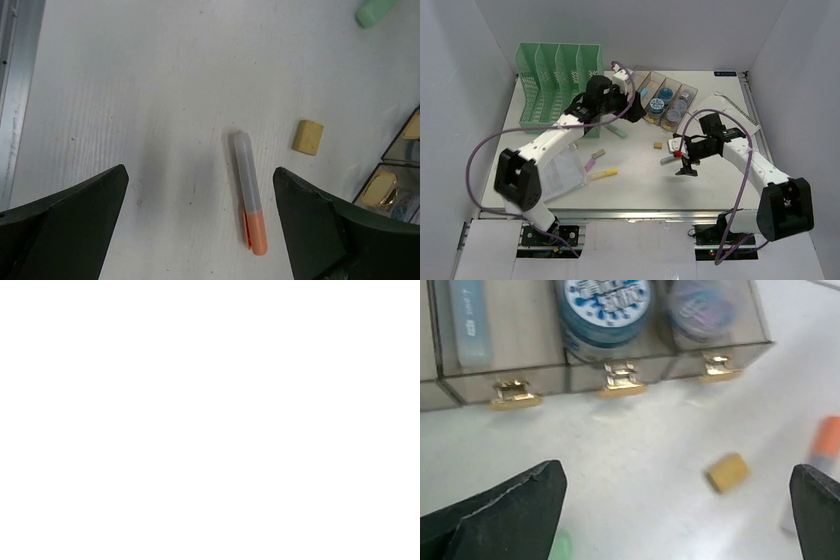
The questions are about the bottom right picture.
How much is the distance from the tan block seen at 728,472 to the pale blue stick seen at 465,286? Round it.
Around 10 in.

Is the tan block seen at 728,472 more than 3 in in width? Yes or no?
No.

